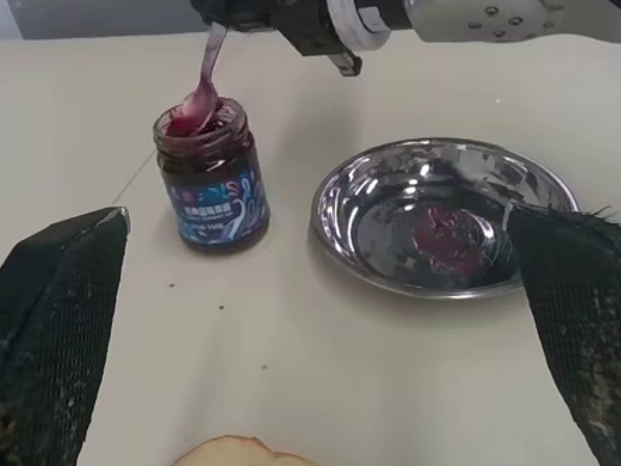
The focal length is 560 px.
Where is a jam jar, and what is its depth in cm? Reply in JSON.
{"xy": [210, 180], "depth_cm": 30.3}
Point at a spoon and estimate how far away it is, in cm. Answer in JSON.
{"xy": [203, 87], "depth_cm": 31.6}
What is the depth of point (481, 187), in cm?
33.2
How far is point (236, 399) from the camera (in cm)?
25.4
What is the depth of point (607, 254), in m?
0.07
